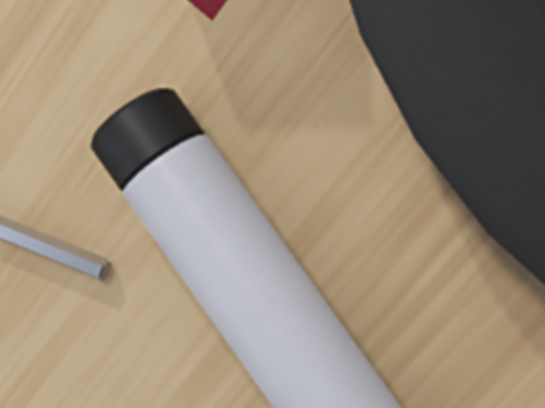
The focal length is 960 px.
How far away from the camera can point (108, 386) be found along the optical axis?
18.4 centimetres

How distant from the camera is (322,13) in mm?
166

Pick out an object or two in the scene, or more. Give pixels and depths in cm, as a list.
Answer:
- marker (275, 321): 15.5 cm

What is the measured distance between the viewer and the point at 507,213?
14.5cm

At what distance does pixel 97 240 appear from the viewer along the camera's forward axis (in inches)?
7.16

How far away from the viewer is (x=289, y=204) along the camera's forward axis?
171 mm

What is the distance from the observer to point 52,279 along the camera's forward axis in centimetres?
18.5

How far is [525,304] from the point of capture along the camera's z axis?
6.32 inches

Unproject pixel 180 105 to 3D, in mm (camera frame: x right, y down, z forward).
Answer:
(-16, -17, 164)

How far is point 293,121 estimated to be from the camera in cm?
16.9
